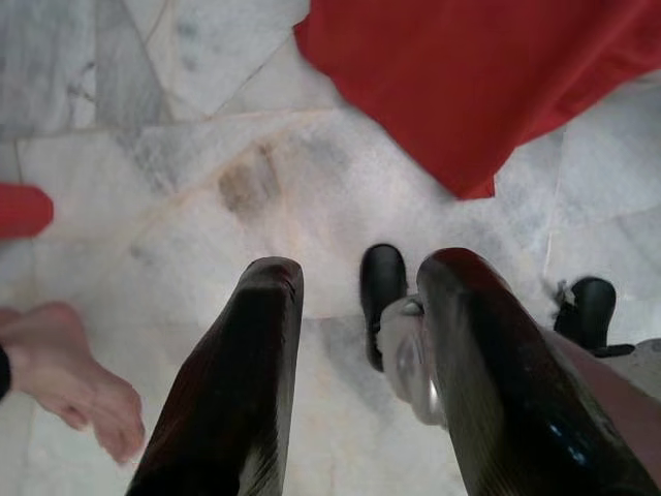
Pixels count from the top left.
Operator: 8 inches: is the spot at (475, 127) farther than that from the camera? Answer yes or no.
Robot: Yes
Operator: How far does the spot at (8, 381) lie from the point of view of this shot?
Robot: Around 17.4 inches
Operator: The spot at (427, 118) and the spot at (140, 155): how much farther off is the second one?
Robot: Around 4.5 inches
